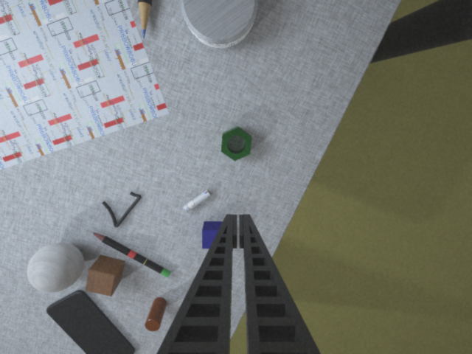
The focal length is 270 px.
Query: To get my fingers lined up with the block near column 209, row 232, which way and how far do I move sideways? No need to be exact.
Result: Roughly 39 mm to the left.
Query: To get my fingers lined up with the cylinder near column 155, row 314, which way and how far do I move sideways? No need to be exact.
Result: Roughly 122 mm to the left.
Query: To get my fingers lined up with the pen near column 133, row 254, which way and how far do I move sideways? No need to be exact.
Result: Roughly 157 mm to the left.
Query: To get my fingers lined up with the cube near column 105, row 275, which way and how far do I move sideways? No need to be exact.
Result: Roughly 187 mm to the left.
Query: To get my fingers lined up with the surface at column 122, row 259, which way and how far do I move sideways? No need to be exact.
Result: Roughly 178 mm to the left.
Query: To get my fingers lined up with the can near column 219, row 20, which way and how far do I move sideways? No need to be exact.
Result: Roughly 21 mm to the left.
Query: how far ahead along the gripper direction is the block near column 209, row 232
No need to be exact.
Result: 202 mm ahead.
